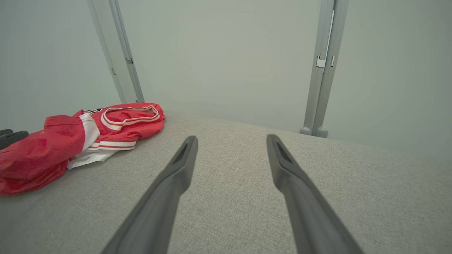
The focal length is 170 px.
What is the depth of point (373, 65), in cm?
48.7
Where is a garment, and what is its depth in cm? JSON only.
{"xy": [81, 137], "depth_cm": 30.6}
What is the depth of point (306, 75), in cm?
57.5
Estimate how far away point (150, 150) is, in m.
0.344
